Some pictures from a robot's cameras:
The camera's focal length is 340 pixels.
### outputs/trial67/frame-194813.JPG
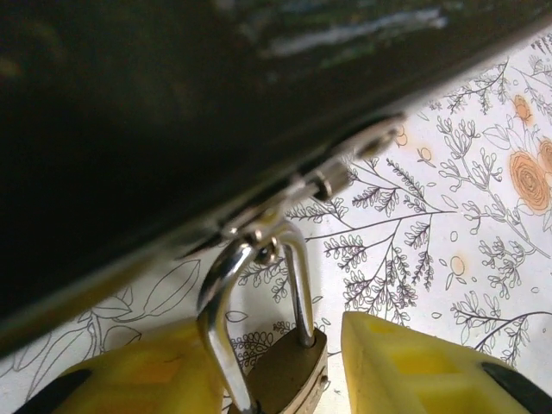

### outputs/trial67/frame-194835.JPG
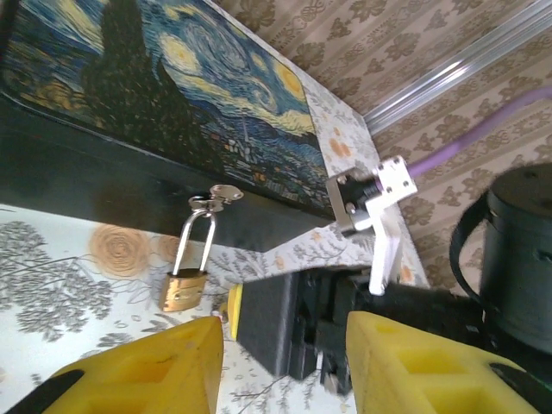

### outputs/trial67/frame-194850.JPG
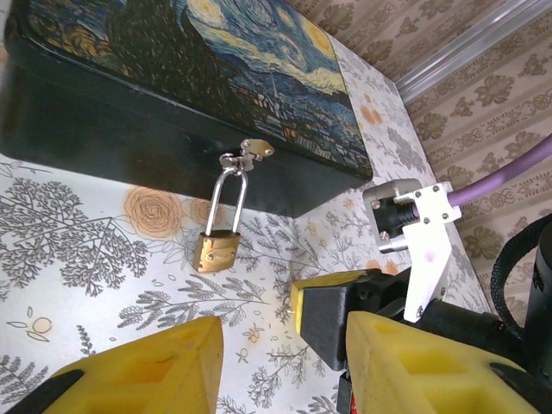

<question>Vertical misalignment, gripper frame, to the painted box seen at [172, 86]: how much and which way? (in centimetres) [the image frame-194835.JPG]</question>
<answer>up 4.9</answer>
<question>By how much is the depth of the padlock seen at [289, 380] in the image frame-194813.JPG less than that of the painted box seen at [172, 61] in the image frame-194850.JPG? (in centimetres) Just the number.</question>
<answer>8.6</answer>
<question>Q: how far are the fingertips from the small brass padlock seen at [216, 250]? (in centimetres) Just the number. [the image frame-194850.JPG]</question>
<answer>13.5</answer>
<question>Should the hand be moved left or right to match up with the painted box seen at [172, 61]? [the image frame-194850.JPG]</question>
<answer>left</answer>
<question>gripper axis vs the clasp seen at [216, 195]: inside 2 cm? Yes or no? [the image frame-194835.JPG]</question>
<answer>no</answer>
